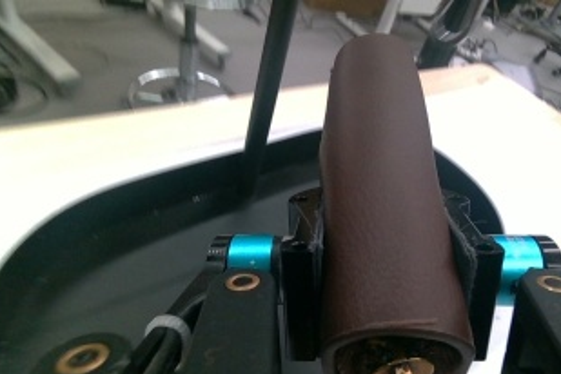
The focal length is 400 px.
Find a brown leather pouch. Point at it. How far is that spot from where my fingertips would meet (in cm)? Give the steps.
Where the fingertips would meet: pixel (373, 244), depth ≈ 11.4 cm
Brown leather pouch: pixel (396, 338), depth ≈ 7.8 cm
Ahead = object depth - fingertip depth = 7.8 - 11.4 = -3.6 cm
Right of the fingertips ≈ 0.2 cm
Down from the fingertips ≈ 1.6 cm
Distance = √(ahead² + right² + down²) = √((-3.6)² + 0.2² + 1.6²) = 3.9 cm
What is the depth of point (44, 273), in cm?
17.8
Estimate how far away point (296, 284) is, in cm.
8.3
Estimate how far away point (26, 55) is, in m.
1.289
